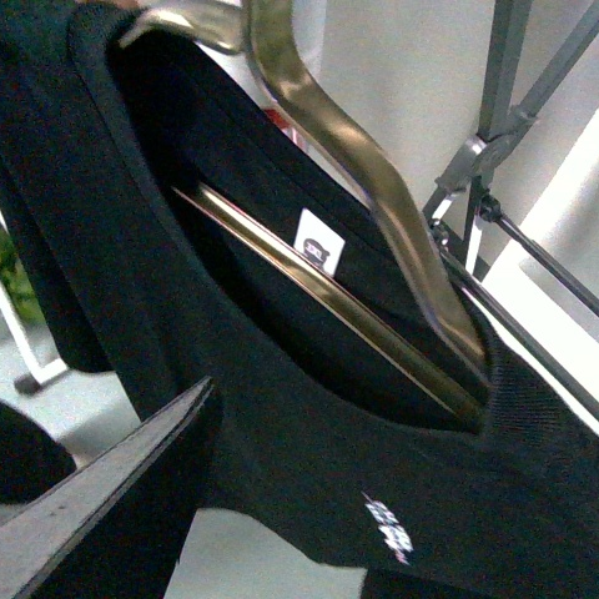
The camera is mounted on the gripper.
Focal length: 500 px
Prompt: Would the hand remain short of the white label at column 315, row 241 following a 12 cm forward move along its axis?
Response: no

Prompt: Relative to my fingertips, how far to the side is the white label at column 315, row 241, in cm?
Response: left 2.8 cm

